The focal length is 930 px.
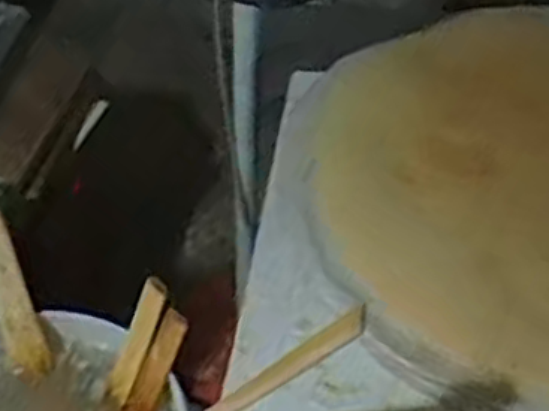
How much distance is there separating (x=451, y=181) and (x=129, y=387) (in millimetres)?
449

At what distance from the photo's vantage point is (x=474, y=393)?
2.810 feet

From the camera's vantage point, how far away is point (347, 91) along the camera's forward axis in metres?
1.102

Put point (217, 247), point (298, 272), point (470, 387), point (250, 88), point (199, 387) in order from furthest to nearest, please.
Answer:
point (217, 247)
point (199, 387)
point (250, 88)
point (298, 272)
point (470, 387)

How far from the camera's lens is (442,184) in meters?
1.094

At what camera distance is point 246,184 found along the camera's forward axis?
144.8cm

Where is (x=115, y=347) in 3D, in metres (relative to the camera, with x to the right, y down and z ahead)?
(-0.156, 0.140, 0.925)

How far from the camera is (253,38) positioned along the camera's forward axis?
1.255m

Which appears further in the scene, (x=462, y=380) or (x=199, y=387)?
(x=199, y=387)

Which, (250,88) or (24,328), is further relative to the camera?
(250,88)

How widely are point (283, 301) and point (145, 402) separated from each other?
167mm

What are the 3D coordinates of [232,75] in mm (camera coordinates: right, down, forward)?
(-59, -185, 1326)

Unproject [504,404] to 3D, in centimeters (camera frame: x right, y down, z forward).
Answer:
(21.2, 18.3, 84.3)

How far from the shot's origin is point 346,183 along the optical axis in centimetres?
114.0

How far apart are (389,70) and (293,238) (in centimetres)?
28.2

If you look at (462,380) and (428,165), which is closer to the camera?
(462,380)

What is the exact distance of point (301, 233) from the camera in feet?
3.143

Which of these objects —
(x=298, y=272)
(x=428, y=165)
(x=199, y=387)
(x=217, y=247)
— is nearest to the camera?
(x=298, y=272)

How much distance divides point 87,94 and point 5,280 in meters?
0.811

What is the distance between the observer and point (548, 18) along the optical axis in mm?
1209

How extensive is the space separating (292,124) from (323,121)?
0.053 metres

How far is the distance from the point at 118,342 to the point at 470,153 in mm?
448

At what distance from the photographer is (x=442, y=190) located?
1.101 meters
